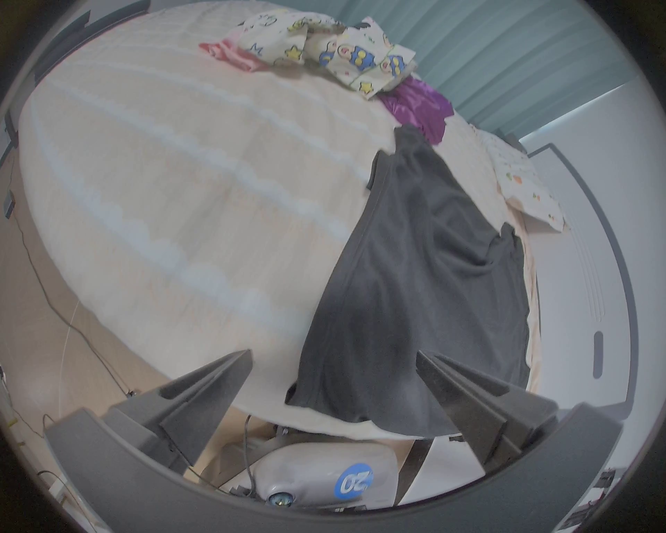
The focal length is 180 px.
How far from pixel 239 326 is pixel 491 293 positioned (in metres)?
0.349

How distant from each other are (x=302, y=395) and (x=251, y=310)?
0.060m

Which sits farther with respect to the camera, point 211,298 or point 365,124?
point 365,124

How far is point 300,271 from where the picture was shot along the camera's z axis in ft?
0.375

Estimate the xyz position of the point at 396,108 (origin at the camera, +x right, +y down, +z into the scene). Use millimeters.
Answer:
(110, -270, 235)

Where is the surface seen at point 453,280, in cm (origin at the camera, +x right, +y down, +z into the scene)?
(13.0, 1.5, 17.0)

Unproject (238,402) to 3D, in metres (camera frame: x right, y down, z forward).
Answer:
(-0.058, 0.083, 0.087)

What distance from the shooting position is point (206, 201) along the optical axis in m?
0.097

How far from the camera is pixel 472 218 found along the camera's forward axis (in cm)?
25.8

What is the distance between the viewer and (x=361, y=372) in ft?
0.343

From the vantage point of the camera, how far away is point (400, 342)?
123mm

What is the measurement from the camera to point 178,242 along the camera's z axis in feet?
0.278

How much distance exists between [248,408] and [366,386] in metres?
0.077

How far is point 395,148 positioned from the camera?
20.4cm

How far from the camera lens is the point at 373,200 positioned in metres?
0.152

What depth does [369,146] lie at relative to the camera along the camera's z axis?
7.22 inches

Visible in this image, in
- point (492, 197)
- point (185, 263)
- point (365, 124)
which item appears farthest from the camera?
point (492, 197)

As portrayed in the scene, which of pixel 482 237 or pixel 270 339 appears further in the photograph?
pixel 482 237

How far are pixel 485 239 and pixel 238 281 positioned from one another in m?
0.364

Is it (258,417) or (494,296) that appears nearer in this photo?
(258,417)

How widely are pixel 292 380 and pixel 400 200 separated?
0.568 feet

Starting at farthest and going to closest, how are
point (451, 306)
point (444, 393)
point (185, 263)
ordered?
1. point (451, 306)
2. point (185, 263)
3. point (444, 393)

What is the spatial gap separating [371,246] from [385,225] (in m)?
0.028
